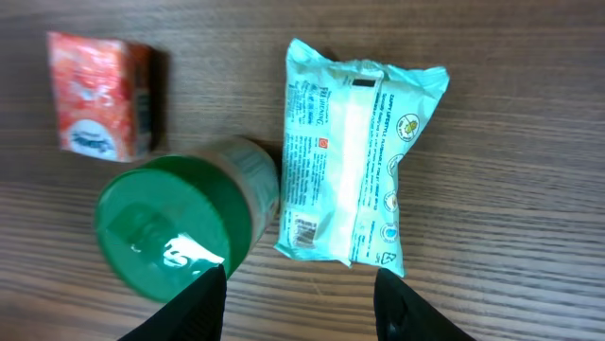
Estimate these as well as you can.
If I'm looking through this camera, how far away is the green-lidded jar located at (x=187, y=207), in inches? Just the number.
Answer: 4.9
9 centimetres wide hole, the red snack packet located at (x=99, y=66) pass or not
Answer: yes
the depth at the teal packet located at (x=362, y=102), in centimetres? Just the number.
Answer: 14.4
